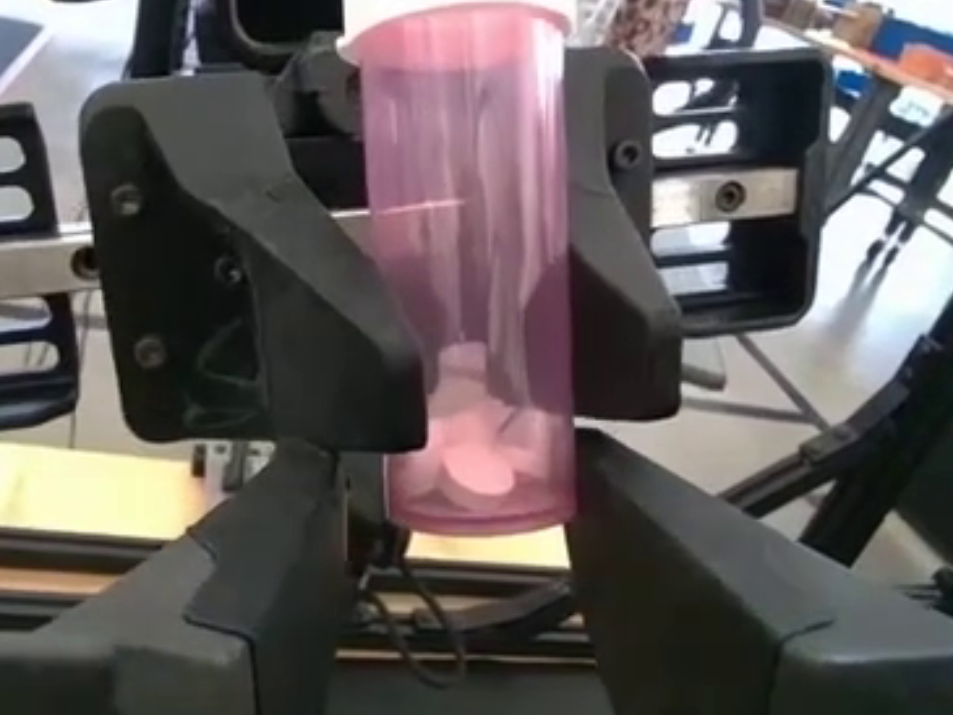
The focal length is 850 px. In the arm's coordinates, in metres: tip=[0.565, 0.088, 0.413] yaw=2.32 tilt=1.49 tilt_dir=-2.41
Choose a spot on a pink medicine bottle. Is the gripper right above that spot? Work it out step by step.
Pink medicine bottle: at (460, 3)
Where the gripper would land: (450, 476)
Gap right in the image ≈ -0.012 m
Gap up in the image ≈ 0.003 m
Image right, in the arm's axes = (cos(yaw), sin(yaw)) = (cos(2.32), sin(2.32)) = (-0.681, 0.732)
Image up, in the arm's axes = (-sin(yaw), cos(yaw)) = (-0.732, -0.681)
Move = gap right × image right + gap up × image up = -0.012 × (-0.681, 0.732) + 0.003 × (-0.732, -0.681) = (0.006, -0.011) m
Goal = tip + move = (0.565, 0.088) + (0.006, -0.011) = (0.571, 0.077) m
Distance to move = √(0.006² + (-0.011)²) = 0.013 m
Lined up (within 0.02 m)? 0.013 < 0.02, so yes
